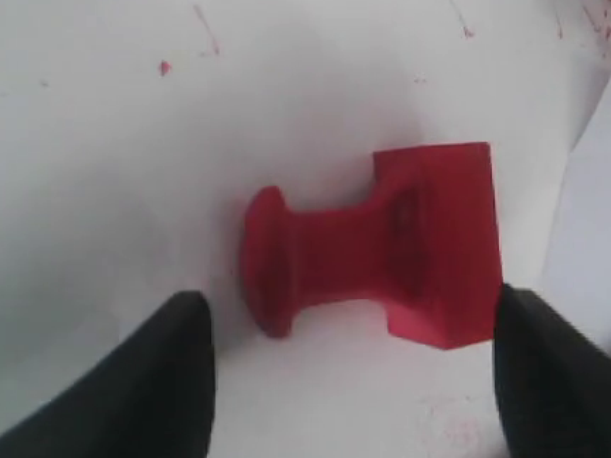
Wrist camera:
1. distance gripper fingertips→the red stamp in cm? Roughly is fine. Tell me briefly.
4 centimetres in a straight line.
